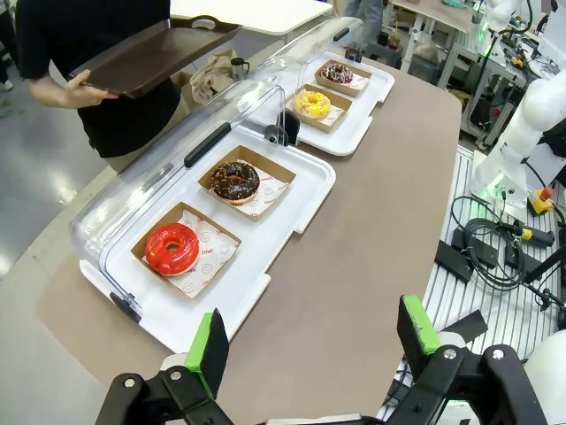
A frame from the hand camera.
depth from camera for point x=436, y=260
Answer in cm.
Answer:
About 72.8 cm
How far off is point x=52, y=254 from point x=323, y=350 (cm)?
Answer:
About 155.3 cm
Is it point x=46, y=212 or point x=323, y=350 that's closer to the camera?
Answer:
Point x=323, y=350
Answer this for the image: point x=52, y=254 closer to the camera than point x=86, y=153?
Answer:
Yes
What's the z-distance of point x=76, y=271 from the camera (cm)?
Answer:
About 49.2 cm
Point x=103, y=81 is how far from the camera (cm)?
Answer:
About 55.2 cm
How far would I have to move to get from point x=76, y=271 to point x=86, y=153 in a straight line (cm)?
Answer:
About 167.1 cm
